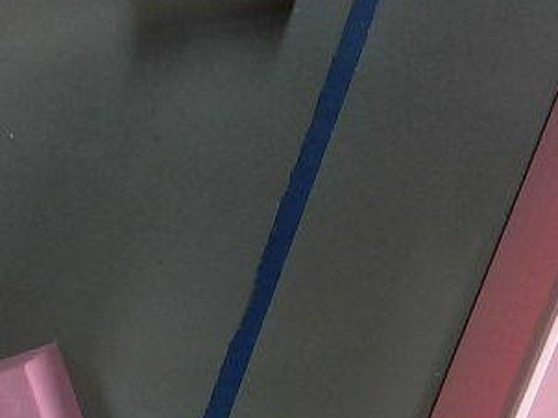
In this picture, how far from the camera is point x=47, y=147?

approximately 13.7 in

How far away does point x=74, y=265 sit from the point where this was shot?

approximately 13.7 in

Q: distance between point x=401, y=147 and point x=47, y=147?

approximately 5.7 in

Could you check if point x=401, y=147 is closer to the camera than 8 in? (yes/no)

no

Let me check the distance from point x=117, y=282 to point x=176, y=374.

approximately 1.8 in

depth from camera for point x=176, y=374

approximately 13.7 in

